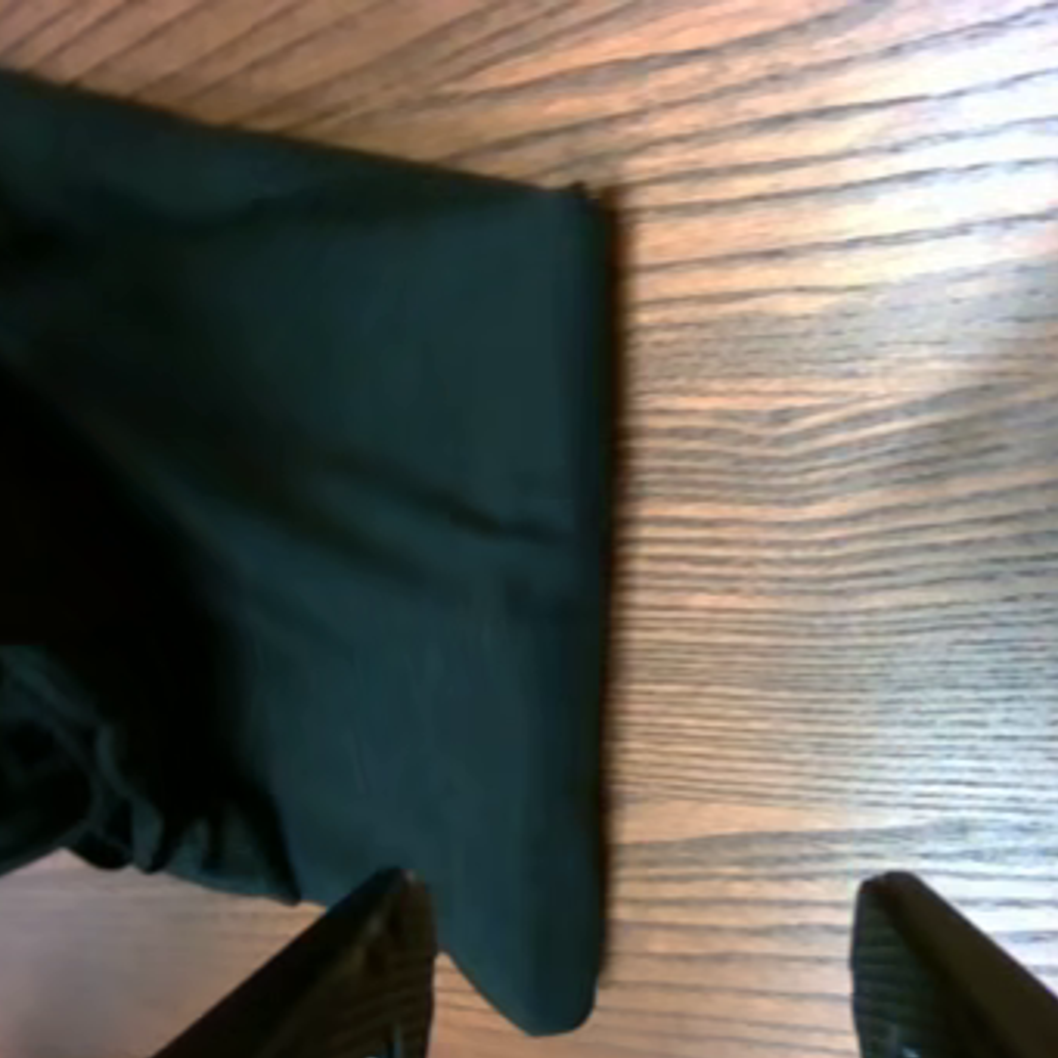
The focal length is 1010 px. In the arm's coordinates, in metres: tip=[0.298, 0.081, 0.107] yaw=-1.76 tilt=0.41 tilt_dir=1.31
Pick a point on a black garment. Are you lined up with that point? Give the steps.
Black garment: pixel (134, 383)
Going straight down, the gripper lands at: (887, 519)
Error right in the picture ≈ -0.171 m
Error up in the picture ≈ 0.014 m
Picture right, in the arm's axes = (cos(yaw), sin(yaw)) = (cos(-1.76), sin(-1.76)) = (-0.188, -0.982)
Picture up, in the arm's axes = (-sin(yaw), cos(yaw)) = (0.982, -0.188)
Move = error right × picture right + error up × picture up = -0.171 × (-0.188, -0.982) + 0.014 × (0.982, -0.188) = (0.046, 0.165) m
Goal = tip + move = (0.298, 0.081) + (0.046, 0.165) = (0.344, 0.246) m
Length of the move = √(0.046² + 0.165²) = 0.171 m
Lined up (within 0.02 m)? 0.171 ≥ 0.02, so no
